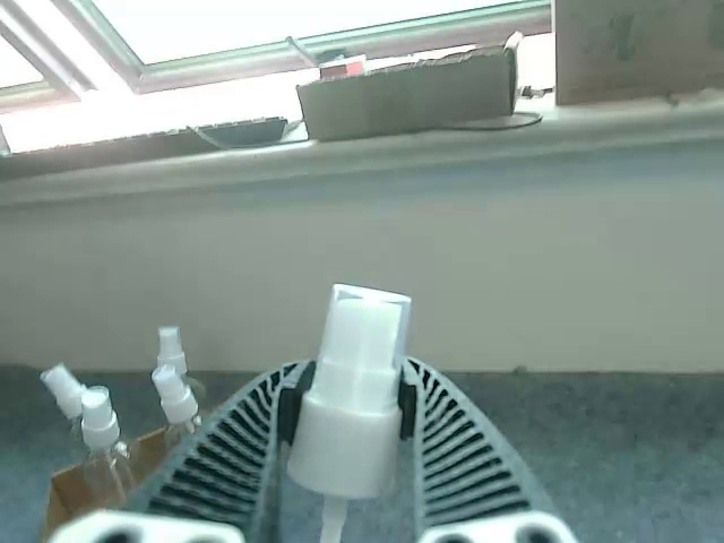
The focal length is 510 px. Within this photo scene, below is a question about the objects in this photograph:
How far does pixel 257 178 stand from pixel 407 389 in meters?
0.398

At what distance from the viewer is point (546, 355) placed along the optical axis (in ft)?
1.697

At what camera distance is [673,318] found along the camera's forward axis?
1.559 ft

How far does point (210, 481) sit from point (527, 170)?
1.371ft

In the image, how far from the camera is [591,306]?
1.598 feet

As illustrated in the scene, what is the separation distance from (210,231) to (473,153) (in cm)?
28.7

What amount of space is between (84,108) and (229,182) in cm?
70.7

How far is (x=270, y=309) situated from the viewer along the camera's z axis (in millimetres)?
567

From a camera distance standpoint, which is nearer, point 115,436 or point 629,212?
point 115,436

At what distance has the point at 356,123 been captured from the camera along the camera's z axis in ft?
1.442

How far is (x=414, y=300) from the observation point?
1.719 feet

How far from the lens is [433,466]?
92mm

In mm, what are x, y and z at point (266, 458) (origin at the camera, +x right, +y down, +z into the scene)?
(-20, 34, 94)

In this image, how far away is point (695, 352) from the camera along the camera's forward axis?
483mm

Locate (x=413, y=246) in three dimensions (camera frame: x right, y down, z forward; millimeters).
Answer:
(38, -26, 501)

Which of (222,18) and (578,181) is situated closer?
(578,181)

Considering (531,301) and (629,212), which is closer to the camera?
(629,212)

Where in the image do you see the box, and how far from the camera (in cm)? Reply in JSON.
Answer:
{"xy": [68, 490], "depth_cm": 43.3}
